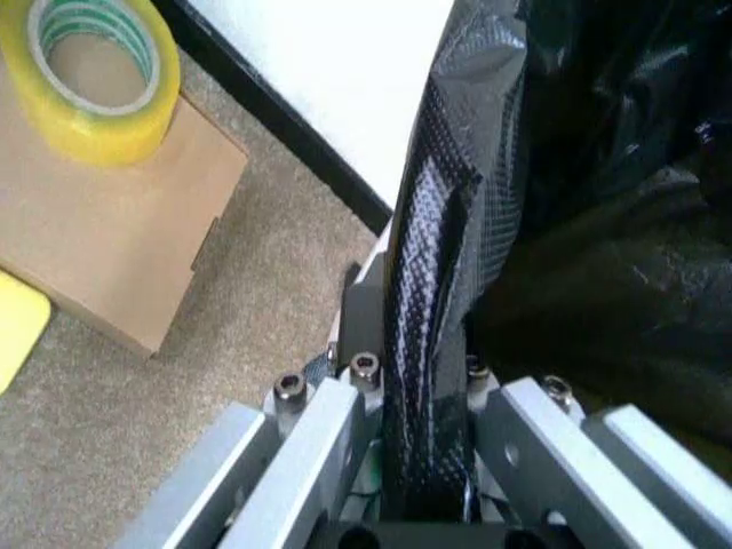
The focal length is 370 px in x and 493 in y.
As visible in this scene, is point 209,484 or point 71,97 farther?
point 71,97

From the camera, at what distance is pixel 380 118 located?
1.440 feet

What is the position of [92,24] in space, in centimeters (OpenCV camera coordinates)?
(-22.4, -15.6, 30.3)

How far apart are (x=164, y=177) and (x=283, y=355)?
0.195 meters

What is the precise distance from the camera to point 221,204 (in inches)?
14.54

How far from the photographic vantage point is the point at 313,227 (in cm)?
49.9

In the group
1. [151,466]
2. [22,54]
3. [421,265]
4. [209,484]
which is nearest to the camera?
[209,484]

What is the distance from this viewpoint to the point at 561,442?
70 millimetres

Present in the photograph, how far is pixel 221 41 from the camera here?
0.419 meters

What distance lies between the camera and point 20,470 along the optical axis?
0.293m

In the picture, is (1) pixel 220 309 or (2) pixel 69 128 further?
(1) pixel 220 309

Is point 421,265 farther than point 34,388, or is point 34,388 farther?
point 34,388

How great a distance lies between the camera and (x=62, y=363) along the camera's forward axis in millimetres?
319

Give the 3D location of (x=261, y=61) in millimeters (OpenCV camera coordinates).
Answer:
(-118, -188, 428)

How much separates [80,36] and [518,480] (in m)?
0.387

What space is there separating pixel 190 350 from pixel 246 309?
6.9 cm

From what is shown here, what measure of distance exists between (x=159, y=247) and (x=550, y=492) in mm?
342

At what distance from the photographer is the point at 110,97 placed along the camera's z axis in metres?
0.304

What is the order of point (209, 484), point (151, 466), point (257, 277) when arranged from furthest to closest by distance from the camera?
point (257, 277) > point (151, 466) > point (209, 484)

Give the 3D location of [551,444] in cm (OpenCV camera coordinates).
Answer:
(3.6, 2.4, 7.0)

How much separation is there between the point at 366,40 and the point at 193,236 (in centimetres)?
22.5

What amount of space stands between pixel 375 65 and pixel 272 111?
0.143m

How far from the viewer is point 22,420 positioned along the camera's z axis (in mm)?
299
